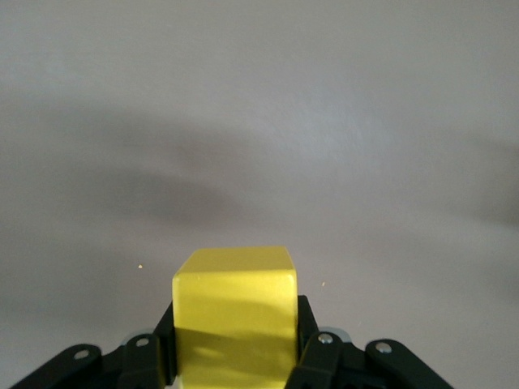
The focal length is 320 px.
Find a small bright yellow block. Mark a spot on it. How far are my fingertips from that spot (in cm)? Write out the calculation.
Where the fingertips would meet: pixel (240, 309), depth ≈ 16.4 cm
Small bright yellow block: pixel (235, 295), depth ≈ 12.6 cm
Forward = object depth - fingertip depth = 12.6 - 16.4 = -3.8 cm
Right of the fingertips ≈ 0.0 cm
Down from the fingertips ≈ -2.0 cm
Distance = sqrt(forward^2 + right^2 + down^2) = sqrt((-3.8)^2 + 0.0^2 + (-2.0)^2) = 4.3 cm
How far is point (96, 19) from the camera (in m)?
0.35
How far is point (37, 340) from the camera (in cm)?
43.3
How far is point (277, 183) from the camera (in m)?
0.40
